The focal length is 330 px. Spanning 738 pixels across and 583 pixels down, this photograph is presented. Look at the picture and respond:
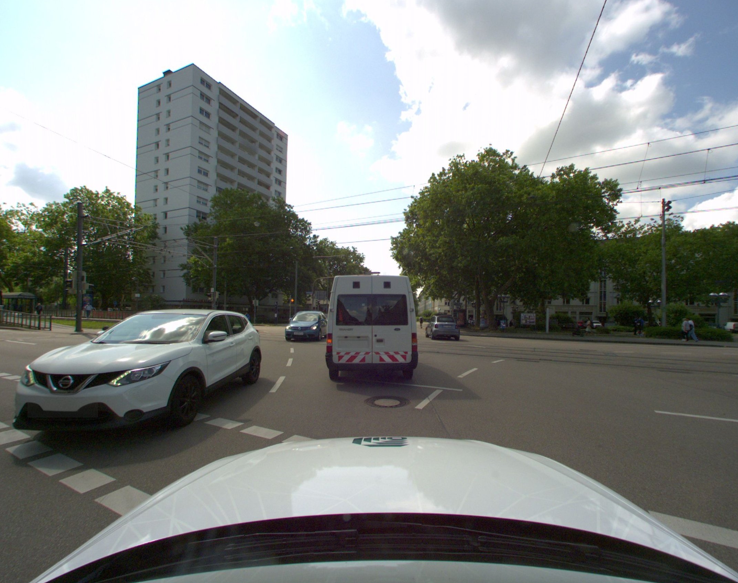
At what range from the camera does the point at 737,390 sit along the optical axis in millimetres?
6492

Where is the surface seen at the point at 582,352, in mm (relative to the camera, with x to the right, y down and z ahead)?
(8743, 2478, 13429)

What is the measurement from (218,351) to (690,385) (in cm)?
964

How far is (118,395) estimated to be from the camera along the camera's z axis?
4059 millimetres

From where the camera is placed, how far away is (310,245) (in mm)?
56649

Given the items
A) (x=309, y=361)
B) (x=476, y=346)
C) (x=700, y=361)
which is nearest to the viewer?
(x=309, y=361)

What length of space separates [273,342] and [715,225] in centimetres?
6383

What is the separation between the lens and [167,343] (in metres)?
4.87

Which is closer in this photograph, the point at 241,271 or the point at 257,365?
the point at 257,365

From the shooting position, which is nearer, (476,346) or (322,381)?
(322,381)

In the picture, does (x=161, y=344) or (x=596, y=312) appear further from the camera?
(x=596, y=312)

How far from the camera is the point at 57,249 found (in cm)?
5437

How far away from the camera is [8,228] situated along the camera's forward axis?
2316 inches

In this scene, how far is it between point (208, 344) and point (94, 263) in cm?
6343

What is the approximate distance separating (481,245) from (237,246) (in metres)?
34.2

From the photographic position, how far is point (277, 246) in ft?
165

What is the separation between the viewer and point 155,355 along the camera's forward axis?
4375 millimetres

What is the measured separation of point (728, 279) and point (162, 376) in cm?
8184

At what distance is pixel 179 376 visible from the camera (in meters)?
4.39

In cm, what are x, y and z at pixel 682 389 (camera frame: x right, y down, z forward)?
(638, 198, 657)

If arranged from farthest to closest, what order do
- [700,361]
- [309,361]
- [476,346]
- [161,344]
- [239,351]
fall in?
1. [476,346]
2. [700,361]
3. [309,361]
4. [239,351]
5. [161,344]

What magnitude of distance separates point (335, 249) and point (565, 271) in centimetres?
5435

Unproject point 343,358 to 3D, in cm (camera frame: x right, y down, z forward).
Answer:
(-53, 136, 676)
